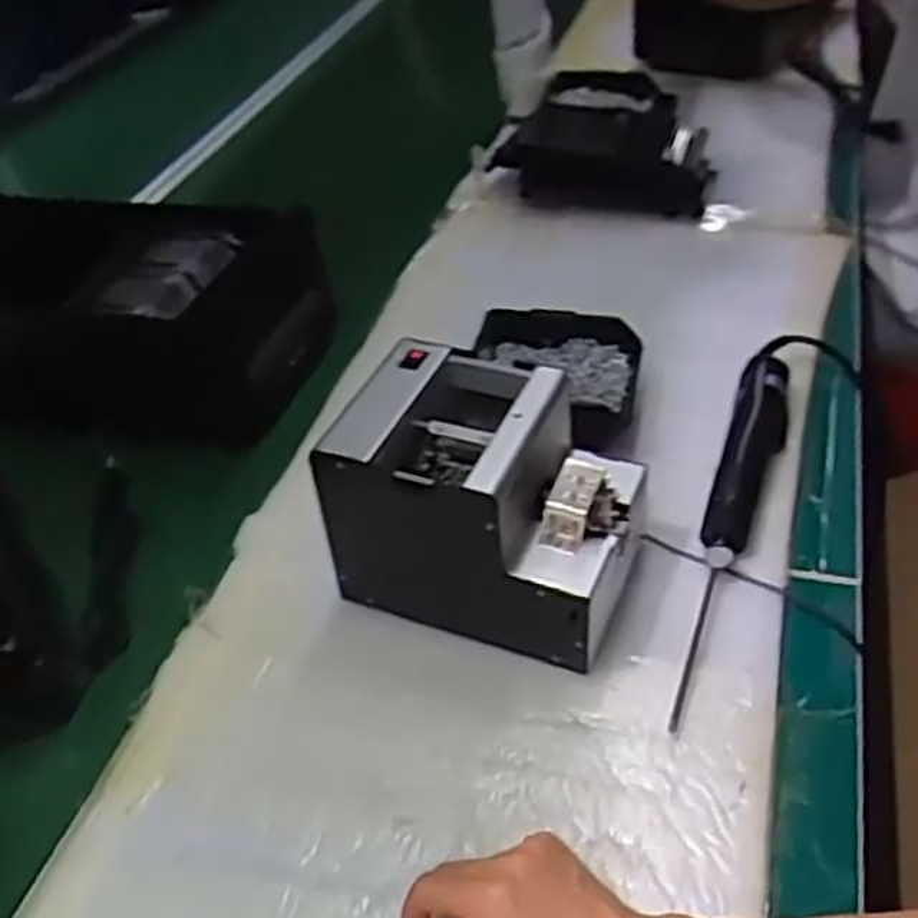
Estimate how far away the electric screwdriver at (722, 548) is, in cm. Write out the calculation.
Opposite edges: (777, 358), (674, 731)
True span across the view ≈ 27.0 cm
Span in pixels = sqrt((777 - 674)^2 + (731 - 358)^2) = 387 px
Focal length ≈ 970 px
Depth = focal length * true span / span in pixels = 970 * 27.0 / 387 = 67.7 cm
